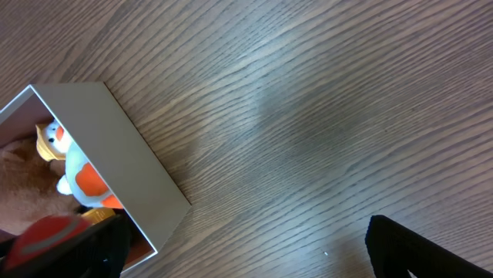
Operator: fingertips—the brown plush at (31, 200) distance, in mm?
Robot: 305 mm
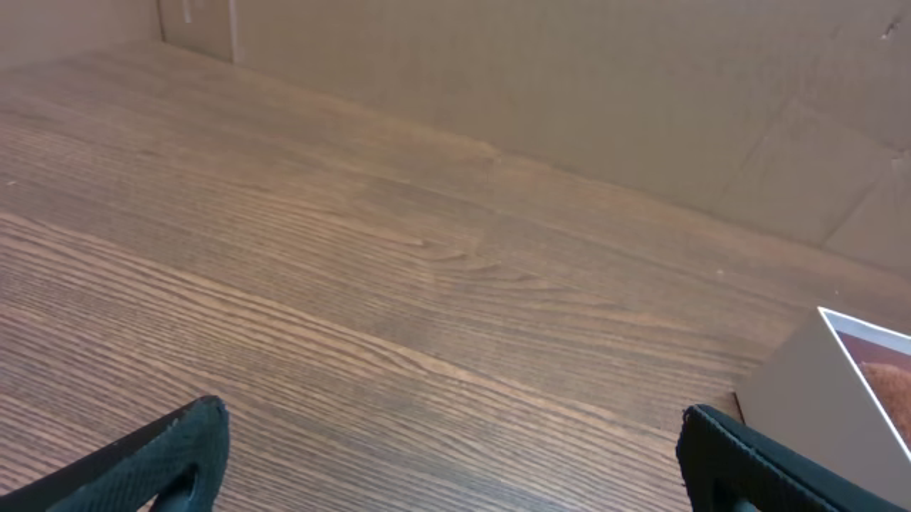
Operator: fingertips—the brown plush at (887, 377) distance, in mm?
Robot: 305 mm
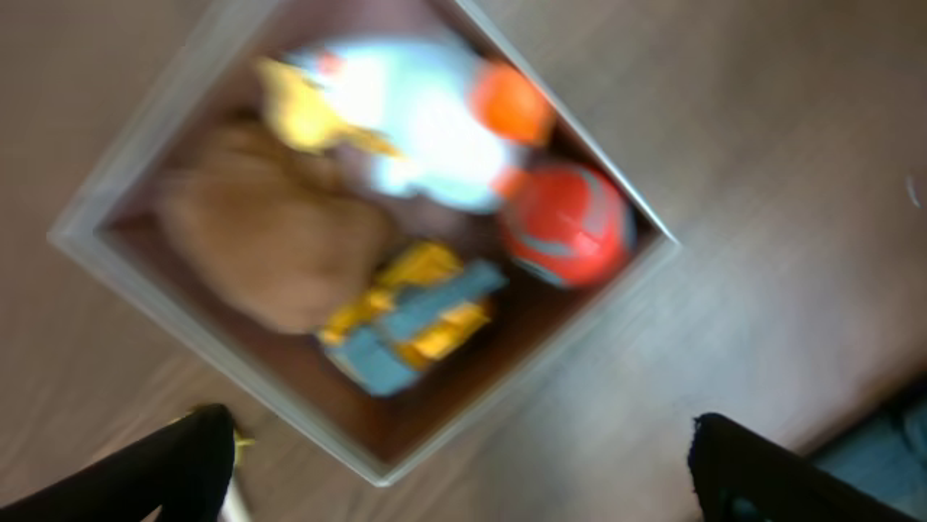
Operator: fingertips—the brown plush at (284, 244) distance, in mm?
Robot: 154 mm
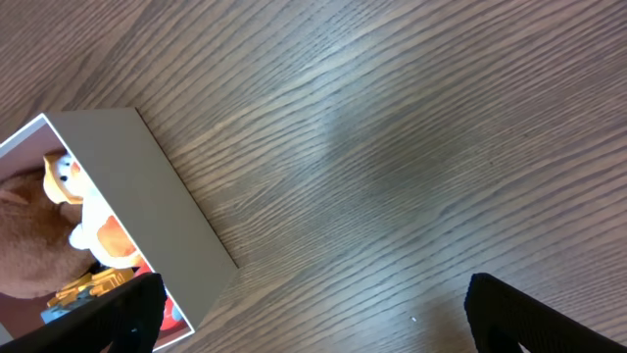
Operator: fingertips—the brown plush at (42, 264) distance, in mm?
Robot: 304 mm
